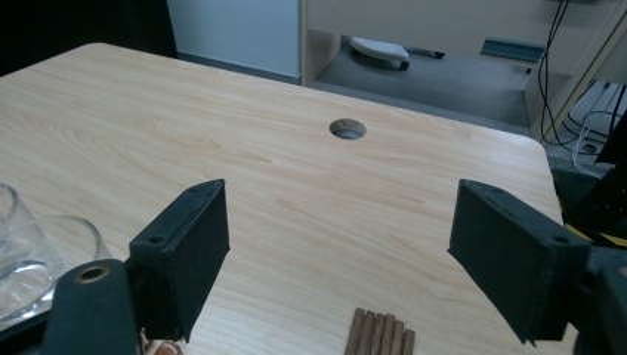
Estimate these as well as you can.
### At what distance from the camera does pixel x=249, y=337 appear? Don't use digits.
Twenty-three centimetres.

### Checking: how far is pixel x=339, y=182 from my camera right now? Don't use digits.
Thirty-six centimetres.

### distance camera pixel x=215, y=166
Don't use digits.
Thirty-seven centimetres.

